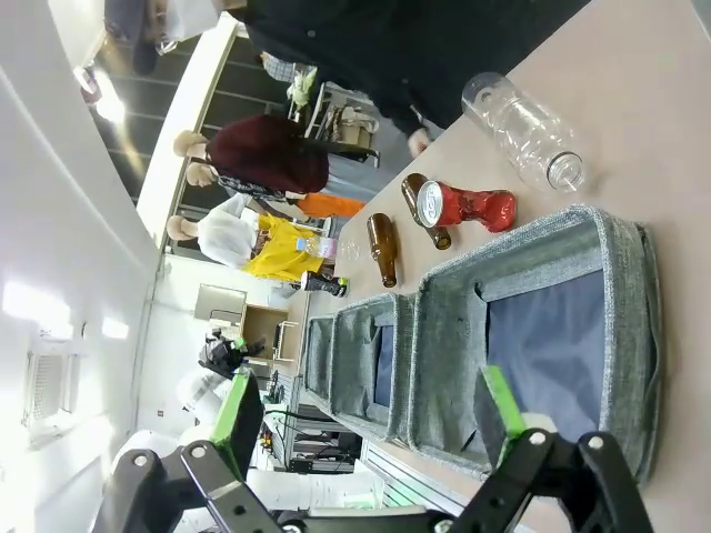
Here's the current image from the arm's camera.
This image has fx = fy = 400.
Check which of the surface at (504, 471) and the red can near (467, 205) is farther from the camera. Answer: red can near (467, 205)
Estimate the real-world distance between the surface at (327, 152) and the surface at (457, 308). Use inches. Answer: 75.7
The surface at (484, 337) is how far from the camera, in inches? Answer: 18.8
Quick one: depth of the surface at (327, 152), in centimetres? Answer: 225.4
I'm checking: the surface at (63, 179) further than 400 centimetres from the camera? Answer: nope
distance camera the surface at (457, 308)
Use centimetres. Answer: 51.2
